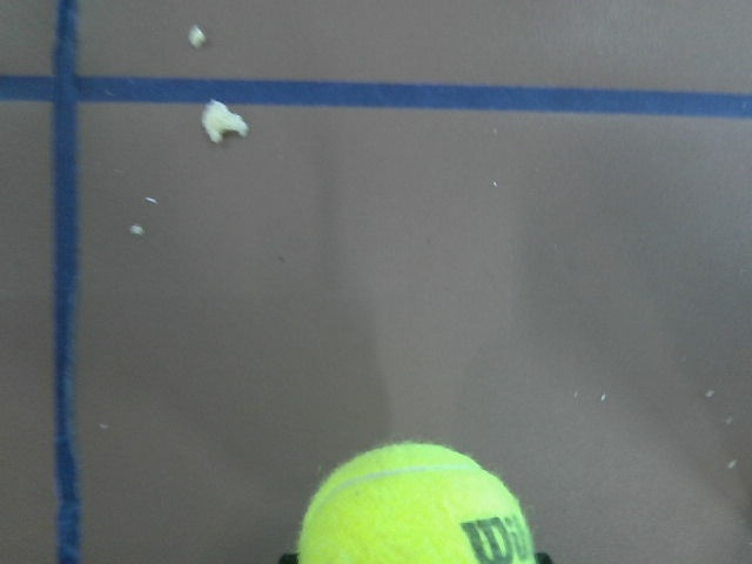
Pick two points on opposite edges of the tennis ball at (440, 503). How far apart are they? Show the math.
Physical size ≈ 5.9 cm
Edges: (310, 503), (518, 503)
Size in pixels = 518 - 310 = 208 px
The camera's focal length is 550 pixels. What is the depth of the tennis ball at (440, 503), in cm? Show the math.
Depth = focal length × physical size / size in pixels = 550 × 5.9 / 208 = 15.6 cm
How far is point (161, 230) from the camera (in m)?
0.22
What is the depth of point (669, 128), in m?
0.22
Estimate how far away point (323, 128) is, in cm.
21.9
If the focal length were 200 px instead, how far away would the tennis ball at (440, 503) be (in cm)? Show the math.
Depth = focal length × physical size / size in pixels = 200 × 5.9 / 208 = 5.7 cm
